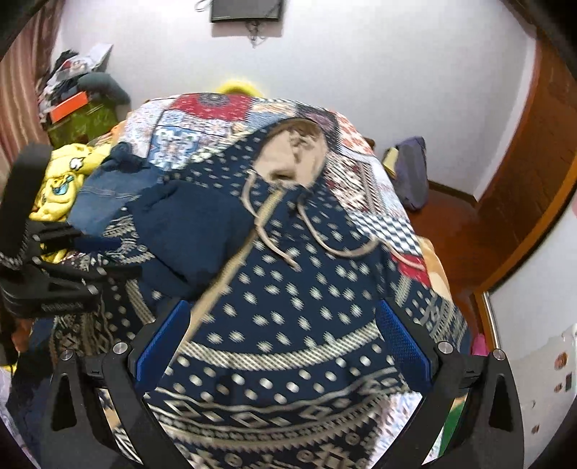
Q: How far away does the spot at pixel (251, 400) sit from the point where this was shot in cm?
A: 15.4cm
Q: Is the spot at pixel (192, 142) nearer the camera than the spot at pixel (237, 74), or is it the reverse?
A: the spot at pixel (192, 142)
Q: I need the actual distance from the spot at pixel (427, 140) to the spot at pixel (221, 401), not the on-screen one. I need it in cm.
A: 172.3cm
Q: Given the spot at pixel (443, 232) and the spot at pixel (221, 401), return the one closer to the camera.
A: the spot at pixel (221, 401)
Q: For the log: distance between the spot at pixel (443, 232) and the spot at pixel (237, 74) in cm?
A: 163.6cm
